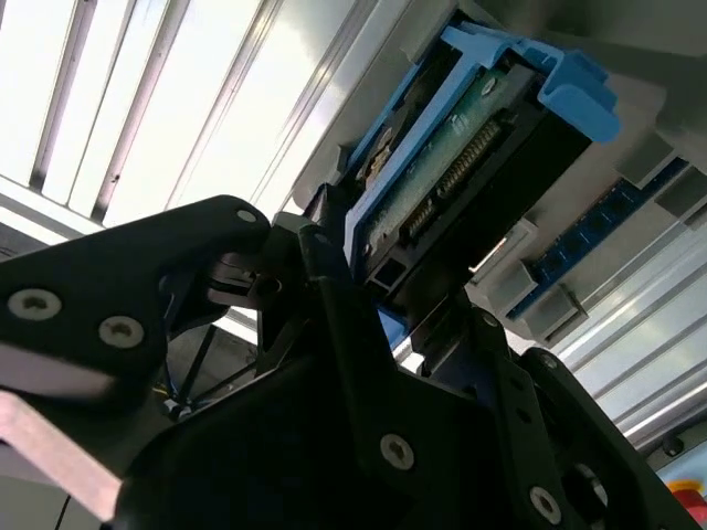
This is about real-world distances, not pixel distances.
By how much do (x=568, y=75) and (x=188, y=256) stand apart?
85 millimetres

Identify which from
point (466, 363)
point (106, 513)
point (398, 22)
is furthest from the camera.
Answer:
point (398, 22)

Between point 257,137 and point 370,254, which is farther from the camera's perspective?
point 257,137

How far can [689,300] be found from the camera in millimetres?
310

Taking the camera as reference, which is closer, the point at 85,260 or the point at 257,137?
the point at 85,260

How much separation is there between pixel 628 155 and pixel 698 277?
0.407ft

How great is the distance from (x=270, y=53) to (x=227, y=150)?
0.203 ft

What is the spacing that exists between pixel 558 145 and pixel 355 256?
0.061 meters

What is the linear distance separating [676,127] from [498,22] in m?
0.118

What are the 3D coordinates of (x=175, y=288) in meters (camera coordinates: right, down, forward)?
(-0.034, 0.005, 0.085)

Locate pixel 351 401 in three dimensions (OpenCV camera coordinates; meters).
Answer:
(0.000, 0.021, 0.068)

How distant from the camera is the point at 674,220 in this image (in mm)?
270

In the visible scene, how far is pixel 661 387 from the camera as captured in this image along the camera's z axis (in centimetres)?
35.6

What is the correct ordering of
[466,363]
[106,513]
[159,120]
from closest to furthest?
[106,513]
[466,363]
[159,120]

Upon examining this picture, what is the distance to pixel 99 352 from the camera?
6.1 centimetres

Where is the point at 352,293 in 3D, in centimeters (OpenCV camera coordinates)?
(0.0, 0.7, 9.5)

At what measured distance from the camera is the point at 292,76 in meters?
0.239

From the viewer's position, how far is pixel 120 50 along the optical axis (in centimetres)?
23.4

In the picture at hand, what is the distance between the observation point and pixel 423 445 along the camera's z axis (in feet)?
0.220

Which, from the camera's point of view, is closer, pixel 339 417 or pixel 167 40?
pixel 339 417

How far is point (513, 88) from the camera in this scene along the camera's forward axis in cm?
9.9

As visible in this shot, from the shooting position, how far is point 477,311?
122 mm

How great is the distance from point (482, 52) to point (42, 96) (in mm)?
251
